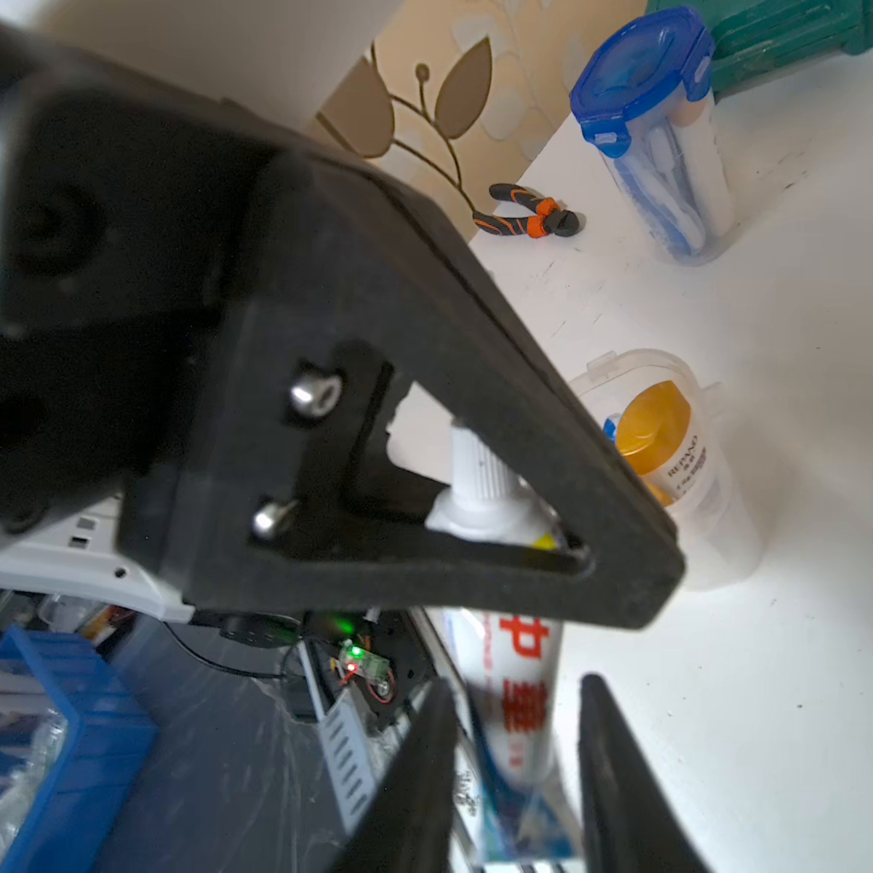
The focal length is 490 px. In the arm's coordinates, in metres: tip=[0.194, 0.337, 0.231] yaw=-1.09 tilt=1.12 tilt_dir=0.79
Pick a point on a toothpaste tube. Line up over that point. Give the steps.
Toothpaste tube: at (521, 651)
Going straight down, the gripper lands at: (517, 706)
Gap right in the image ≈ 0.003 m
Gap up in the image ≈ 0.008 m
Image right, in the arm's axes = (cos(yaw), sin(yaw)) = (cos(-1.09), sin(-1.09)) = (0.462, -0.887)
Image up, in the arm's axes = (-sin(yaw), cos(yaw)) = (0.887, 0.462)
Move = gap right · image right + gap up · image up = 0.003 · (0.462, -0.887) + 0.008 · (0.887, 0.462) = (0.008, 0.001) m
New position = tip + move = (0.194, 0.337) + (0.008, 0.001) = (0.202, 0.338) m
Length of the move = √(0.008² + 0.001²) = 0.008 m
Lined up before moving (within 0.02 m)? 0.008 < 0.02, so yes
